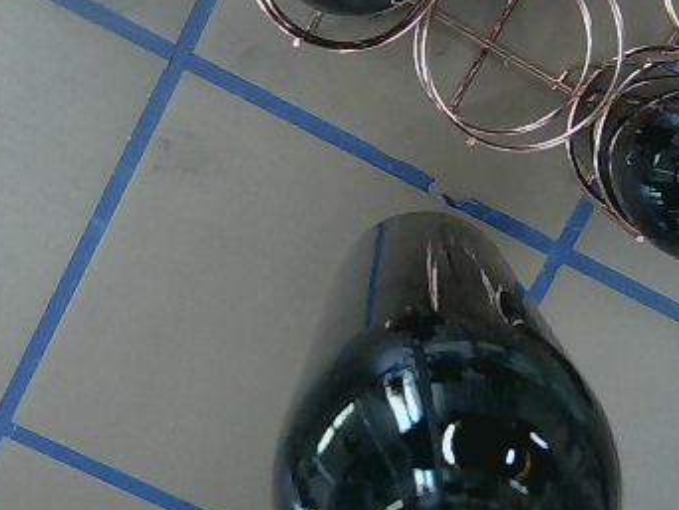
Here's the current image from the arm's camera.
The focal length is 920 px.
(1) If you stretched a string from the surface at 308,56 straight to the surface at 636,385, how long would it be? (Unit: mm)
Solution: My estimate is 268 mm.
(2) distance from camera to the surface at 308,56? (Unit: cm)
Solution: Somewhere near 49.3 cm.
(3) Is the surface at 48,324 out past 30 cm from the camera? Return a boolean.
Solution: True
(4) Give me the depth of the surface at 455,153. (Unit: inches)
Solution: Somewhere near 19.8 in.
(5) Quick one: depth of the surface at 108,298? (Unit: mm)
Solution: Somewhere near 530 mm.
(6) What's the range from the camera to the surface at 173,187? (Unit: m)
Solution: Close to 0.513 m.
